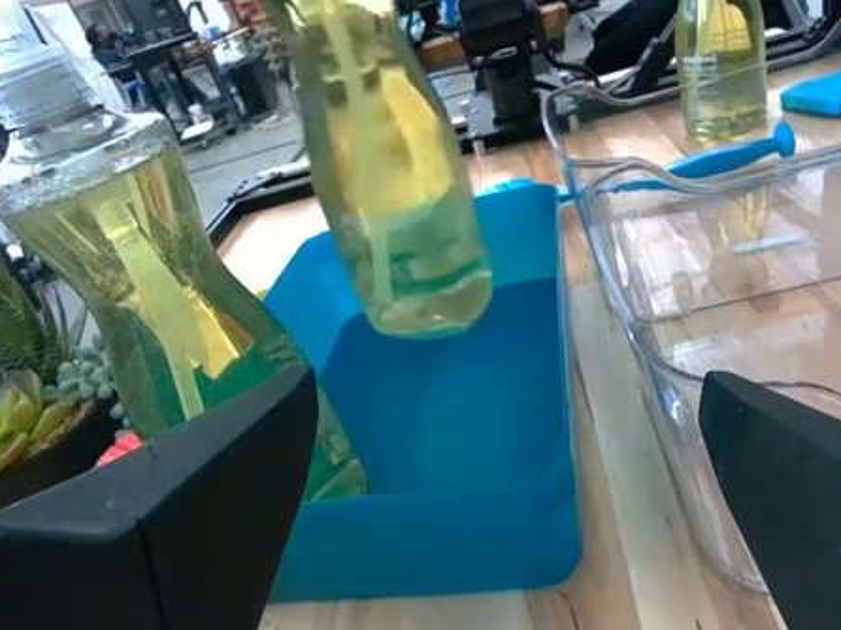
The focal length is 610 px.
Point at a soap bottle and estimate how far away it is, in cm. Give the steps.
Pixel: (719, 19)
Edge pixels: (678, 46), (765, 42)
Size in the image = √((765 - 678)² + (46 - 42)²) = 87 px
True size ≈ 7.4 cm
Distance from the camera = focal length × true size / size in the image = 610 × 7.4 / 87 = 51.9 cm
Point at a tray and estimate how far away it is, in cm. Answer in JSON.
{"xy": [451, 404], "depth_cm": 35.9}
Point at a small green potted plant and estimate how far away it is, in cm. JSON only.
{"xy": [23, 425], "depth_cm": 32.6}
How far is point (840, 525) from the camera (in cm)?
7.5
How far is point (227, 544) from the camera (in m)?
0.07
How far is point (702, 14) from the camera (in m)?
0.54
